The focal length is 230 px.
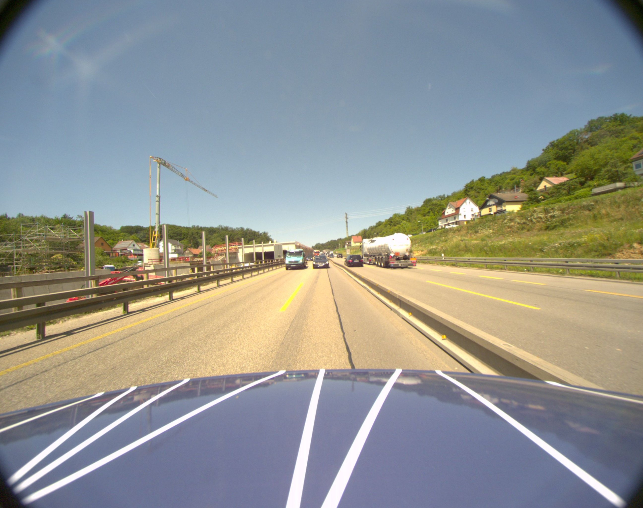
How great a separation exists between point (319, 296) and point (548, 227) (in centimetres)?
4137

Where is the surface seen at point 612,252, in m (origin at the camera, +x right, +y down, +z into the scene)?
(17.70, -0.27, 13.77)

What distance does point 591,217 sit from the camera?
29.1m

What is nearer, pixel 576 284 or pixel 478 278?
pixel 576 284

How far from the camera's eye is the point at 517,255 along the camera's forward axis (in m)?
20.0

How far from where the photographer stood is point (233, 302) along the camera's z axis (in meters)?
8.46

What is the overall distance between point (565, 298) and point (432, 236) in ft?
197

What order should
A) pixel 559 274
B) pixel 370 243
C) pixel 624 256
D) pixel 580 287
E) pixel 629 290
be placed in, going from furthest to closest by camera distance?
pixel 370 243 > pixel 624 256 > pixel 559 274 > pixel 580 287 > pixel 629 290

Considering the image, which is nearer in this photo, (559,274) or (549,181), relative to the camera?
(559,274)

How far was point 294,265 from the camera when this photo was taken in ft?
79.5

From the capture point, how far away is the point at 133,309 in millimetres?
7851

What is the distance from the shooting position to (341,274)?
17457 mm

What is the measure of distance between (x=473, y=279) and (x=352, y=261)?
12579mm

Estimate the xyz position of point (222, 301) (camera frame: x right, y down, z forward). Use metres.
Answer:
(-3.87, 1.74, 8.72)

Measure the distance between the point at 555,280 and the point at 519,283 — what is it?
238 centimetres

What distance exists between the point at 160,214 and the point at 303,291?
6555cm

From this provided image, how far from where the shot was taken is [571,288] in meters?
8.93

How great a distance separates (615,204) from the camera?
28.1m

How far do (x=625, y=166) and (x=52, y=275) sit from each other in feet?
328

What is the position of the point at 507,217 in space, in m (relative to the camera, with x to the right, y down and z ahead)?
(34.26, -7.23, 41.88)

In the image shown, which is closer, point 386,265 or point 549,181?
point 386,265

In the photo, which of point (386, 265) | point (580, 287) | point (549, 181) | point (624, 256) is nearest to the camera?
point (580, 287)

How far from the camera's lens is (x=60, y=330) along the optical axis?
18.8 ft
